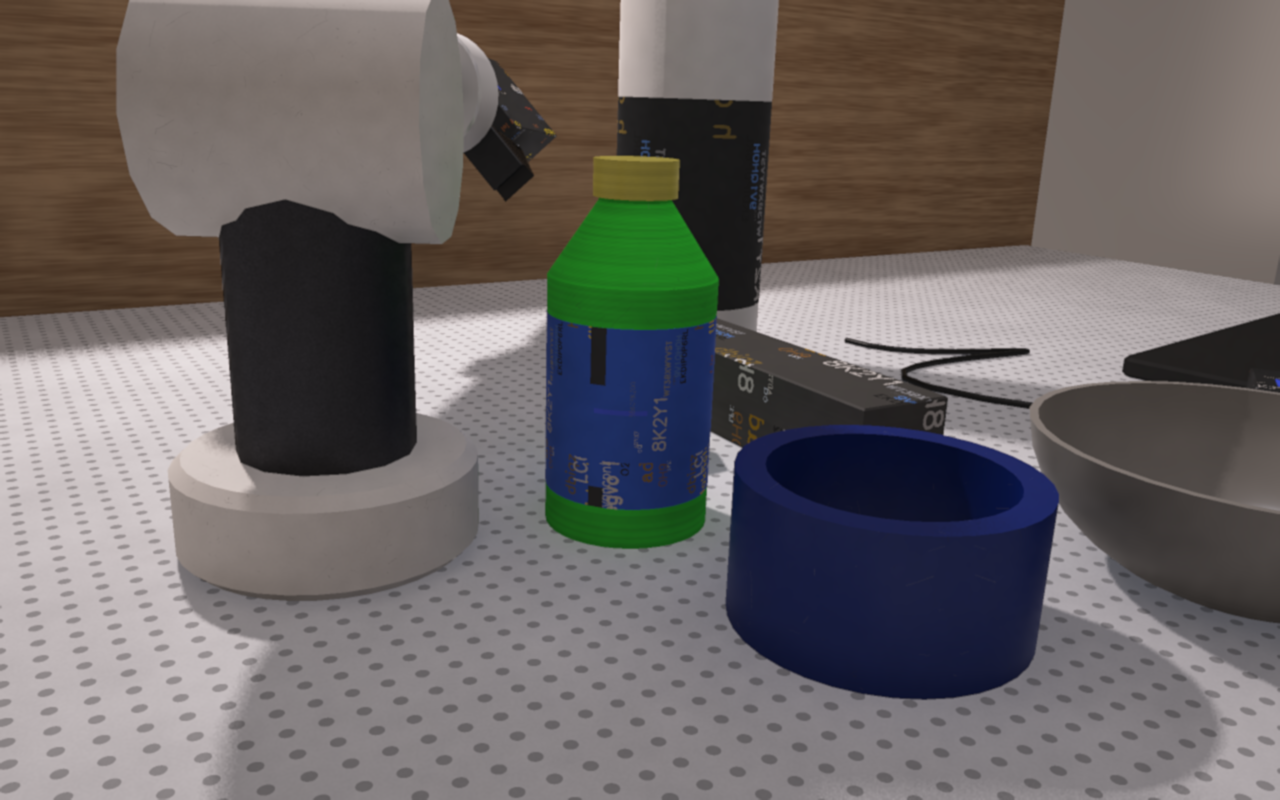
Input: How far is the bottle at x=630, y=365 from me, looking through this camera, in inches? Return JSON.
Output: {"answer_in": 14}
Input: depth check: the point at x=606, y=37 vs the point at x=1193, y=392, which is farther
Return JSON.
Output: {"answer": "point at x=606, y=37"}
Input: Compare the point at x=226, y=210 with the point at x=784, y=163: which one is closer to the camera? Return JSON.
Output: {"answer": "point at x=226, y=210"}
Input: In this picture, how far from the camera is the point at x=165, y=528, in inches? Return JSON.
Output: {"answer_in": 15}
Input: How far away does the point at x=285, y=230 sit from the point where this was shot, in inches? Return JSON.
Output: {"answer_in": 12}
